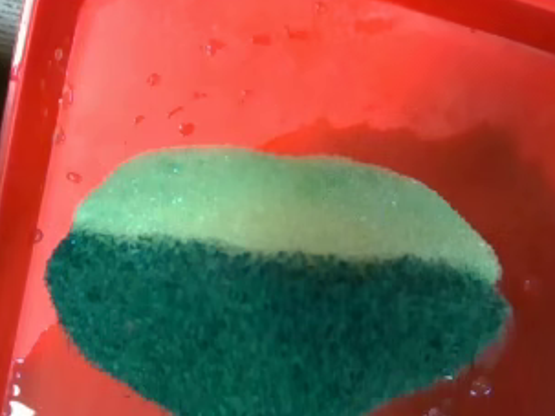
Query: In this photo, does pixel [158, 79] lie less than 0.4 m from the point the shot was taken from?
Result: Yep.
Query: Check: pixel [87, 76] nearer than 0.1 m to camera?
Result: Nope.
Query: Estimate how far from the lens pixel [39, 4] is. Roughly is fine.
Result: 0.18 m.
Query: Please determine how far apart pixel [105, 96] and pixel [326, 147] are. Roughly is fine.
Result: 0.08 m.
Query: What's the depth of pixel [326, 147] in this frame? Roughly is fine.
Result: 0.21 m.
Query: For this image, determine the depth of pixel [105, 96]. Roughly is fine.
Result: 0.20 m.
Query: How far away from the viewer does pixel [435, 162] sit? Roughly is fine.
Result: 0.22 m.
